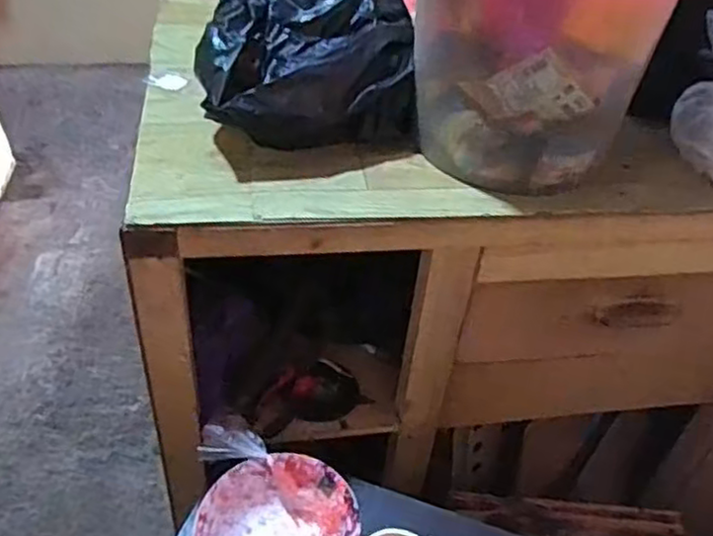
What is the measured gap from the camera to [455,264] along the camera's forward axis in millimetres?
710

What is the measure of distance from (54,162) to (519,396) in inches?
85.90

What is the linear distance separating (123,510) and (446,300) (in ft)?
3.653

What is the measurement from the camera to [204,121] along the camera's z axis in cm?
75.7

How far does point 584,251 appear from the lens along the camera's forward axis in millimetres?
724

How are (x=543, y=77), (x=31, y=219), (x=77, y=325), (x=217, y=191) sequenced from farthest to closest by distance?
1. (x=31, y=219)
2. (x=77, y=325)
3. (x=217, y=191)
4. (x=543, y=77)

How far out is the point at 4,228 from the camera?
2277 mm

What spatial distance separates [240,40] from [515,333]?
459 millimetres

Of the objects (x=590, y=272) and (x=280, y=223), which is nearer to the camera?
(x=280, y=223)

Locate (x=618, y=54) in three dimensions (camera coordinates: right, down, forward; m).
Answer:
(0.236, -0.191, 0.623)

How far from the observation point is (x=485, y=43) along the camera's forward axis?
61.2cm

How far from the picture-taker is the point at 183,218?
63.9 cm

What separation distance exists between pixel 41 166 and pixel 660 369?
229.1cm

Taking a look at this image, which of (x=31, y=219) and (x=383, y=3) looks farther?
(x=31, y=219)

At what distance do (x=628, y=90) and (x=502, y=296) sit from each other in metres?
0.246

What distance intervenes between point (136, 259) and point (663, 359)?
2.392 feet

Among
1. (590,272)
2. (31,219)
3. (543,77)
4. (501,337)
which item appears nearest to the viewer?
(543,77)

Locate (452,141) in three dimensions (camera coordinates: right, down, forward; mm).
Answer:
(94, -123, 683)

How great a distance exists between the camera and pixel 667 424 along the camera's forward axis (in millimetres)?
1201

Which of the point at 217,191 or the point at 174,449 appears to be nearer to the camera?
the point at 217,191

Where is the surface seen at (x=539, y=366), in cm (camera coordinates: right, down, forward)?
(25.3, 13.5, 96.1)

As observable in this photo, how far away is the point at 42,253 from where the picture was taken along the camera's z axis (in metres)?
2.187

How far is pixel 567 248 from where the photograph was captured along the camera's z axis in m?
0.717
